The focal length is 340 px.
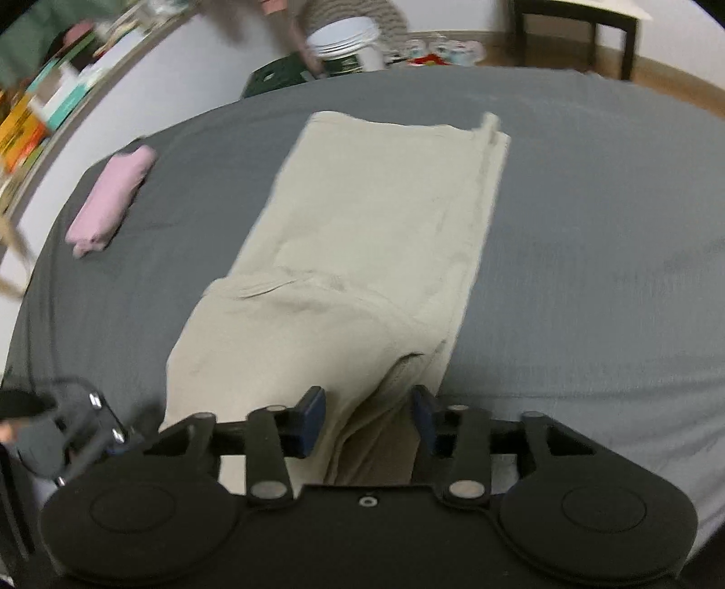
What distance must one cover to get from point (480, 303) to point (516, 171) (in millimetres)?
109

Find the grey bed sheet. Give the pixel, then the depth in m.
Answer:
[589, 253], 0.177 m

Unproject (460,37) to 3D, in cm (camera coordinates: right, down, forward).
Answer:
(37.6, -117.2, 101.6)

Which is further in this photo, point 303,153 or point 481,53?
point 481,53

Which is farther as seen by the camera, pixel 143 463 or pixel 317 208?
pixel 317 208

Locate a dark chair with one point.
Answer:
[577, 10]

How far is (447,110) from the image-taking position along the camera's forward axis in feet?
0.826

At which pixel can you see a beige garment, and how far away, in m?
[375,253], 0.209 m

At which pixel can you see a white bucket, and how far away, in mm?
(349, 45), 841 mm

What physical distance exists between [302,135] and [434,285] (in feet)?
0.651

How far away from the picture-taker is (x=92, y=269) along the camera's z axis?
1.134 ft

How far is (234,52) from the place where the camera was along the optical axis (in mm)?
945

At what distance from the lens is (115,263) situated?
1.067ft

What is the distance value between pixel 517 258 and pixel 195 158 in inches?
15.05

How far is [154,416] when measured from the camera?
8.91 inches

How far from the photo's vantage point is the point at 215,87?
92.8 cm

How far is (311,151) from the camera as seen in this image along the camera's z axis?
0.263 m

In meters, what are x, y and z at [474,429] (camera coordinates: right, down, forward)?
(0.027, 0.029, 0.081)

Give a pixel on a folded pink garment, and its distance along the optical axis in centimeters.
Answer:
[113, 199], 34.3 centimeters

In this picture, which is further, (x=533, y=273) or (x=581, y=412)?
(x=533, y=273)

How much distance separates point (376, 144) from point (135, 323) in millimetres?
278

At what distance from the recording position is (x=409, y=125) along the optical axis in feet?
0.834
